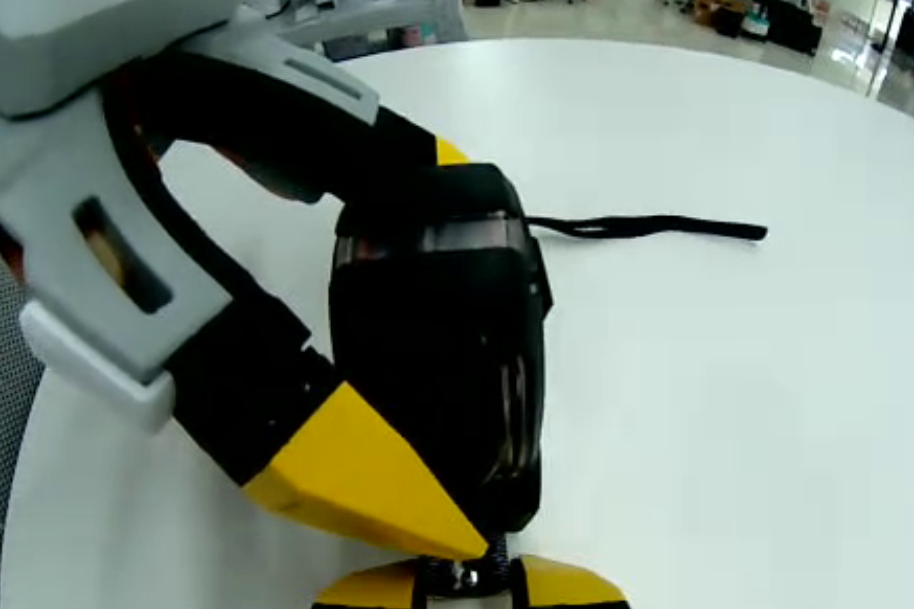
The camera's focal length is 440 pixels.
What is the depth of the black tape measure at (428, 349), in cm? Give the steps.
Physical size ~ 4.1 cm
Edge pixels: (333, 349), (544, 349)
Size in pixels = 544 - 333 = 211 px
Distance from the camera = focal length * physical size / size in pixels = 440 * 4.1 / 211 = 8.5 cm
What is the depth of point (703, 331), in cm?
16.1
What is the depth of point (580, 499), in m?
0.13
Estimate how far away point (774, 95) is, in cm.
31.3
